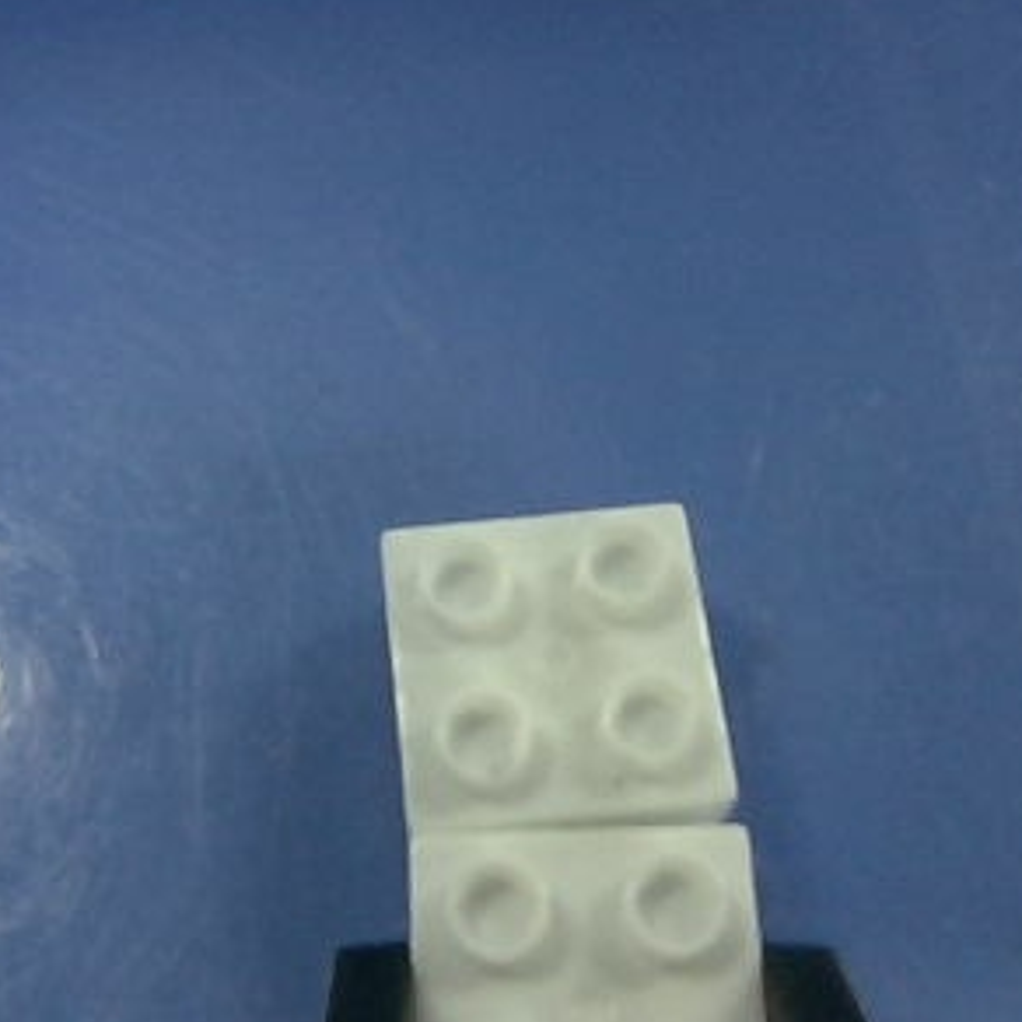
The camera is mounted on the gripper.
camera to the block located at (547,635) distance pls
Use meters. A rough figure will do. 0.16 m
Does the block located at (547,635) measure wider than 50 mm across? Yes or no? No
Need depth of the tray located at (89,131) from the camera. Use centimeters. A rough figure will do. 21 cm
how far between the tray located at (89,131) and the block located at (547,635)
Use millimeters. 99 mm
